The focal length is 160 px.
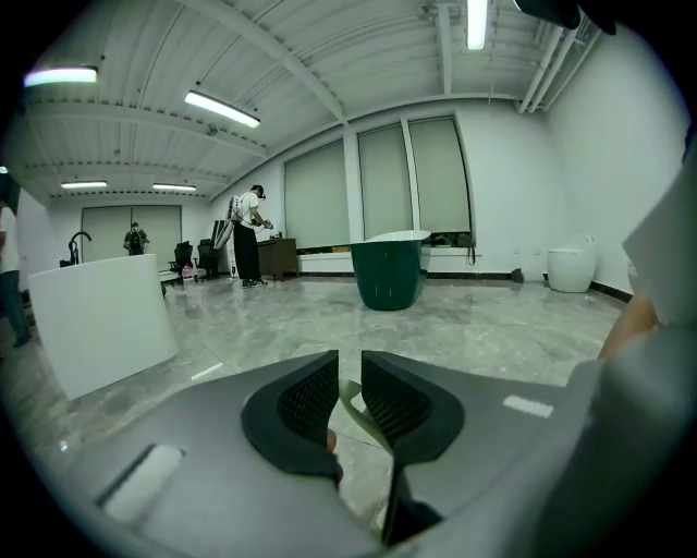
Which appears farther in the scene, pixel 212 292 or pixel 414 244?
pixel 212 292

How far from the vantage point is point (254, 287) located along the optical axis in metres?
2.383

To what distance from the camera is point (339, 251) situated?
287.2cm

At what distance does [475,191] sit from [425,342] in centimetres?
218.6

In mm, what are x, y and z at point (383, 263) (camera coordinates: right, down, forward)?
(214, -75, 1058)

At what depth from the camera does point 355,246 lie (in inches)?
44.85

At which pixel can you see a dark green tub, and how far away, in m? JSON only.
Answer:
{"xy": [388, 273], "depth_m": 1.077}

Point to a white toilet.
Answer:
(567, 268)

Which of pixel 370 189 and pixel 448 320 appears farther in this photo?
pixel 370 189

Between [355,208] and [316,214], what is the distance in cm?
87.4

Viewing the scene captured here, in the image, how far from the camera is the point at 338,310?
1.292 meters

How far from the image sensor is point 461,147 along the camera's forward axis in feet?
5.845

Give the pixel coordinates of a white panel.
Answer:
(105, 316)

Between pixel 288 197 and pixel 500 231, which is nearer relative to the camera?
pixel 500 231

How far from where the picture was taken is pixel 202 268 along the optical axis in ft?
11.530

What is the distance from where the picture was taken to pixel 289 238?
337.4 centimetres

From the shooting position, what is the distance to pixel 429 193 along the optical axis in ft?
7.042

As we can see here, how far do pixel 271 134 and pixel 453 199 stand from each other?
3451 mm

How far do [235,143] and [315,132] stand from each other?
4.990 ft

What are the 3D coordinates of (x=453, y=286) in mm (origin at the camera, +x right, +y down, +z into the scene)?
(1176, 132, 1708)
